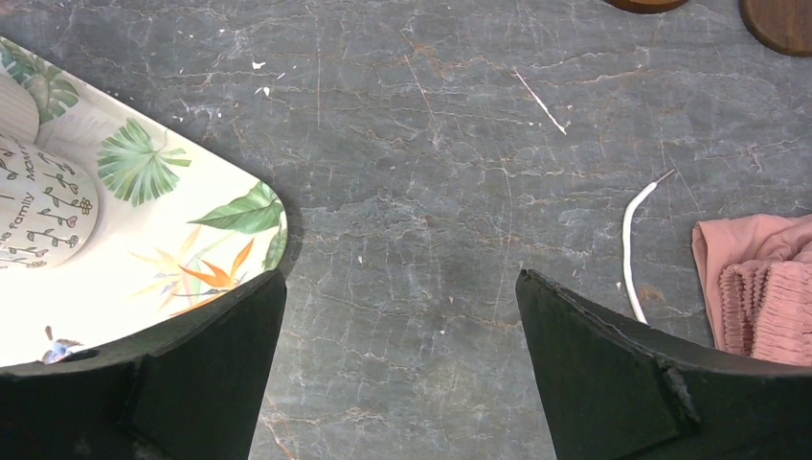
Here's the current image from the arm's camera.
### Tell me the distance from the viewpoint to the pink cloth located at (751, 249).
Approximately 29.1 cm

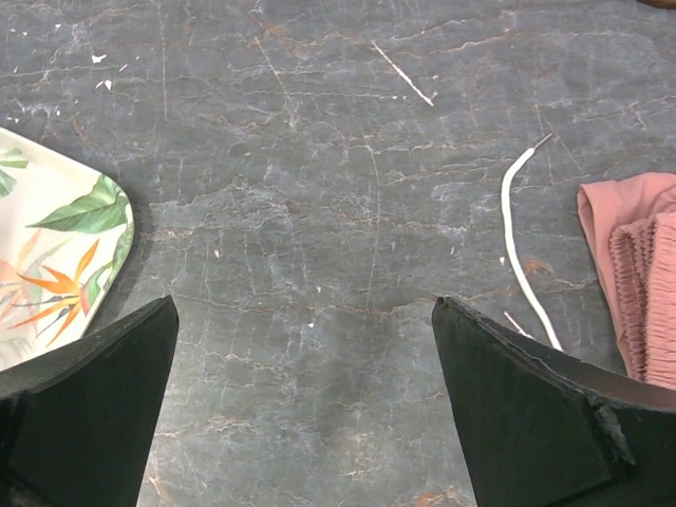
### Tell me the distance from the viewpoint to the leaf-print tray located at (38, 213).
Approximately 31.4 cm

